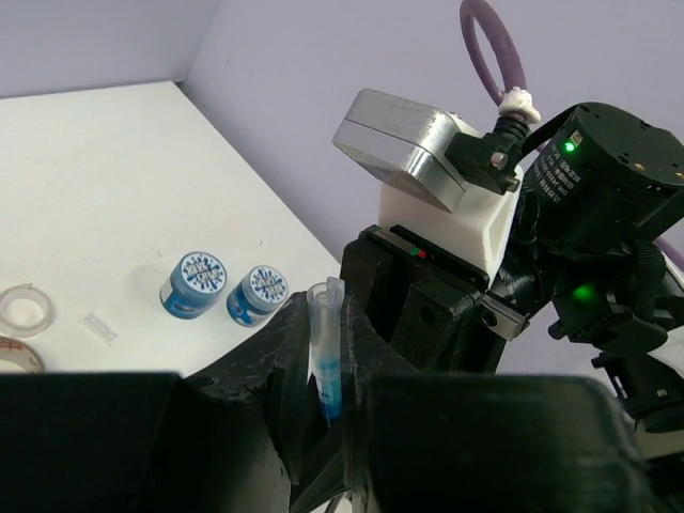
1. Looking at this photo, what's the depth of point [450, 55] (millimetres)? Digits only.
632
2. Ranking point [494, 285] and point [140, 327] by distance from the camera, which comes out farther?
point [140, 327]
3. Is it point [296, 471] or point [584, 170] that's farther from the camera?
point [584, 170]
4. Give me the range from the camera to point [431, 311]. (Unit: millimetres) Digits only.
158
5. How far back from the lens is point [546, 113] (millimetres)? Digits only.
612
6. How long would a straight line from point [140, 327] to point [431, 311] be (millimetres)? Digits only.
457
